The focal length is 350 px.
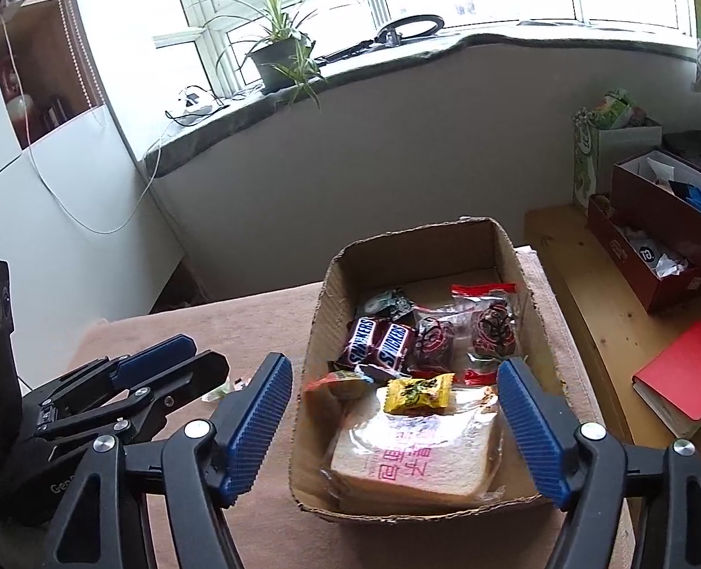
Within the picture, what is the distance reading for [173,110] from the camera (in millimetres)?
934

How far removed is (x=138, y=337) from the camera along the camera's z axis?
0.485 metres

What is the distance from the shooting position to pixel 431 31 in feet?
3.259

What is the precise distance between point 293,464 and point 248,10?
1.587 m

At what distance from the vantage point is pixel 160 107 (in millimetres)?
869

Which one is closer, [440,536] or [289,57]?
[440,536]

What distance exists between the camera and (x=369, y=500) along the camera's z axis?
199 millimetres

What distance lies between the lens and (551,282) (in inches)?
26.51

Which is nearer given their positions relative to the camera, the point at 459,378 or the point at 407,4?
the point at 459,378

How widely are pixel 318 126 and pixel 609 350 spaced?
72.7 centimetres

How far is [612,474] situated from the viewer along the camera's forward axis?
0.051 m

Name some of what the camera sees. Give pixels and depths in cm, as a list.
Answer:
- potted plant [277,55]: 64.8 cm
- green bag [611,112]: 50.7 cm
- dark red shoebox [672,230]: 42.3 cm
- yellow packet [419,391]: 22.2 cm
- orange packet [336,383]: 23.9 cm
- wooden bench [617,335]: 46.9 cm

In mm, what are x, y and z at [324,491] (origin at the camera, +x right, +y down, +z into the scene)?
(-22, 144, 212)

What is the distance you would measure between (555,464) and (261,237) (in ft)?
2.987

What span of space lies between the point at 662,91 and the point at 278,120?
0.960 m

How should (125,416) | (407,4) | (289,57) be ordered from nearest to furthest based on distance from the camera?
(125,416) < (289,57) < (407,4)

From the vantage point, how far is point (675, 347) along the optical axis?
37.3 centimetres

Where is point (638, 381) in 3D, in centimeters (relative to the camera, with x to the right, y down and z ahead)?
(43.3, 15.8, 38.0)
